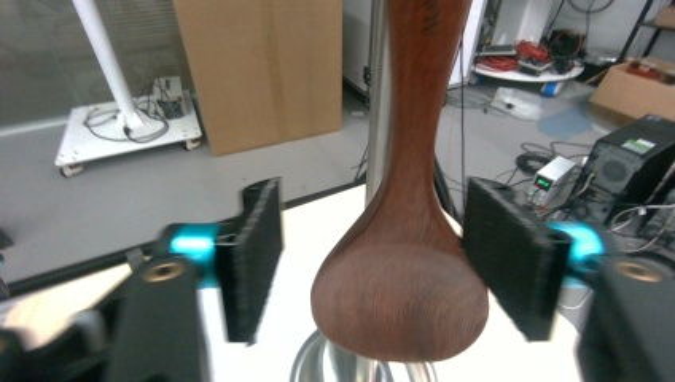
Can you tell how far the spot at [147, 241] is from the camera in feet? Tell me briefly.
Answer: Looks like 4.4 feet.
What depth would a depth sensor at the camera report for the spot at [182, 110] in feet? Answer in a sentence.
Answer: The depth is 6.5 feet.
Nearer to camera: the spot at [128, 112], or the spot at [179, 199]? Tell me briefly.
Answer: Closer: the spot at [179, 199]
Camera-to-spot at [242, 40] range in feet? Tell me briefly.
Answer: Depth: 5.1 feet.
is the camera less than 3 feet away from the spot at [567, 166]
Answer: No
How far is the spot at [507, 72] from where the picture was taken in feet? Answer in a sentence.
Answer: The camera is 7.9 feet from the spot at [507, 72].
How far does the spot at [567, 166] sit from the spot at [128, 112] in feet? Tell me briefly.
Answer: approx 7.1 feet
